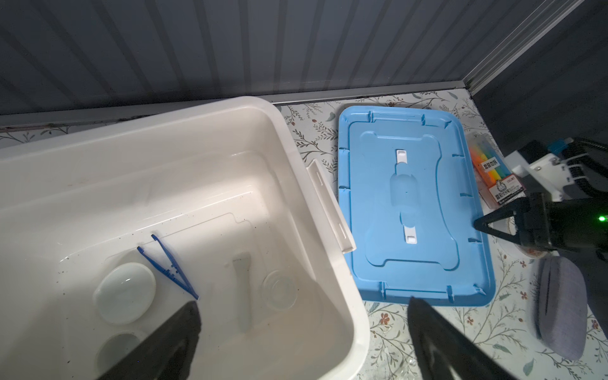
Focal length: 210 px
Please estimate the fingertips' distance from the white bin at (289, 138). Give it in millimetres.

146 mm.

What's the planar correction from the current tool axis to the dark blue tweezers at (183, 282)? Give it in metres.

0.163 m left, 0.148 m down.

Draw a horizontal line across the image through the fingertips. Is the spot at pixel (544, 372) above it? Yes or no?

No.

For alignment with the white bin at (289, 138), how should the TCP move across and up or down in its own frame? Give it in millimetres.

12 mm left, 38 mm up.

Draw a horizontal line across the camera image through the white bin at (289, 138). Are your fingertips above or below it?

Below.

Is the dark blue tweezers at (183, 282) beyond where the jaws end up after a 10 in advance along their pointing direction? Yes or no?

No.

